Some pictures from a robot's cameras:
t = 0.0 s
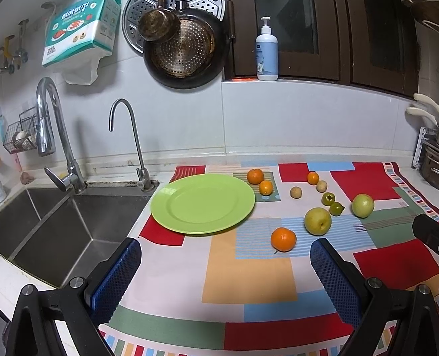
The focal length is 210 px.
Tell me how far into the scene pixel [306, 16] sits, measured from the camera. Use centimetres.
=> 44.1 centimeters
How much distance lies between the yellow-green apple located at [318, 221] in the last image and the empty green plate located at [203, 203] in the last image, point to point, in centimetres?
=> 23.7 centimeters
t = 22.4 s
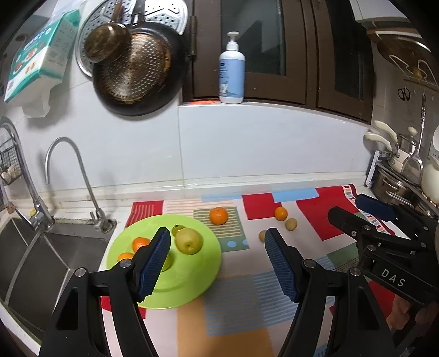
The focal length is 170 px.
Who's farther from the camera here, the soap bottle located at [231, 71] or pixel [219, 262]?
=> the soap bottle located at [231, 71]
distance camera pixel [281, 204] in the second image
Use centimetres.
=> 42.9 centimeters
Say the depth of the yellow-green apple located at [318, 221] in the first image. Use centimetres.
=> 30.9 centimeters
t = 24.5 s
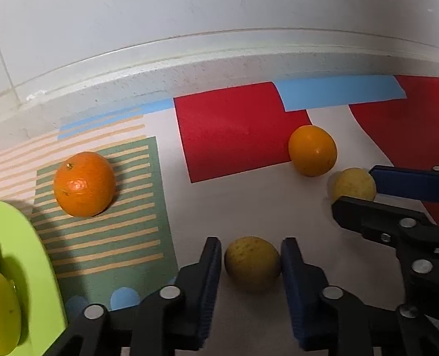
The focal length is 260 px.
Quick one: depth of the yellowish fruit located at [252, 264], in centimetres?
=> 10.9 centimeters
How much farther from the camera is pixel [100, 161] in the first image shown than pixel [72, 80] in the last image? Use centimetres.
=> 44.8 centimeters
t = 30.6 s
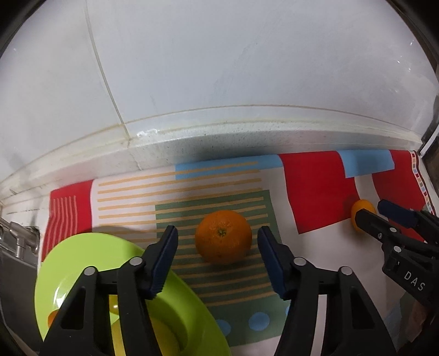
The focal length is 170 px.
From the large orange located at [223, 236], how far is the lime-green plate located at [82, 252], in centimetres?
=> 13.1 centimeters
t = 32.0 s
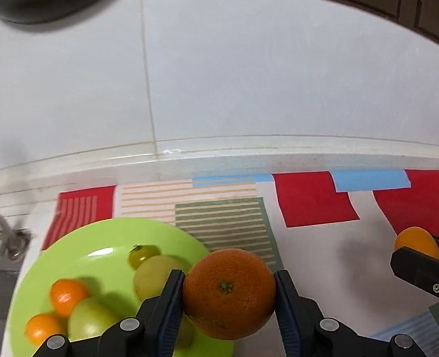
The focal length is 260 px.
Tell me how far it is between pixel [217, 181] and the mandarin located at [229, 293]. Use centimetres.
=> 24.2 centimeters
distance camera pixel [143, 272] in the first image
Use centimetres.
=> 27.7 centimeters
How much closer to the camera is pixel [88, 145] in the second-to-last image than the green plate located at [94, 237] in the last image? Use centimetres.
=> 11.2 centimeters
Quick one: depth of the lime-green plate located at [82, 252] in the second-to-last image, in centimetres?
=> 10.9 centimeters
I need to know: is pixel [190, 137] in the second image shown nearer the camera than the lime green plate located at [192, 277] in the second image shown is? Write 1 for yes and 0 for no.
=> 0
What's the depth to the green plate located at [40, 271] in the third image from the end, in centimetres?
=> 10.6 centimeters
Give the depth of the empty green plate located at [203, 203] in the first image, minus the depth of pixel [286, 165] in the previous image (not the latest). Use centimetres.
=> 27.8 centimeters
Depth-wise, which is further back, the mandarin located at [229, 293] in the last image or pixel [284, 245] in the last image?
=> pixel [284, 245] in the last image
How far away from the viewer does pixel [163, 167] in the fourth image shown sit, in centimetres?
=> 16.1 centimeters
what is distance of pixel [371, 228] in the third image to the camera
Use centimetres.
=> 10.1 centimeters
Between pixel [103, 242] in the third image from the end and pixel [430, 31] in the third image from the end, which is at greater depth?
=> pixel [430, 31] in the third image from the end
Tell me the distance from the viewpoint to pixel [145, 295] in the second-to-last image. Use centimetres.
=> 6.1 centimeters
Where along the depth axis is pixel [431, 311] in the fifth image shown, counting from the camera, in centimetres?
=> 18.1 centimeters
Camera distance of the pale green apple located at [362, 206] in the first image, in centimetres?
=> 33.2 centimeters
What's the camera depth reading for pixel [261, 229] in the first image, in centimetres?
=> 35.5 centimeters
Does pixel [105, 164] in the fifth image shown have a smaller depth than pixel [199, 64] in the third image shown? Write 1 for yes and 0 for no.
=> 0
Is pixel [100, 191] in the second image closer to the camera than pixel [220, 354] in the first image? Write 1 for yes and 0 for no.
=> 0
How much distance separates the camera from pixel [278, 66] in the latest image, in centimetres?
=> 27.5 centimeters
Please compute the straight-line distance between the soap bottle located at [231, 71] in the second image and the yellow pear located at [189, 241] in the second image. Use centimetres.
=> 36.3 centimeters
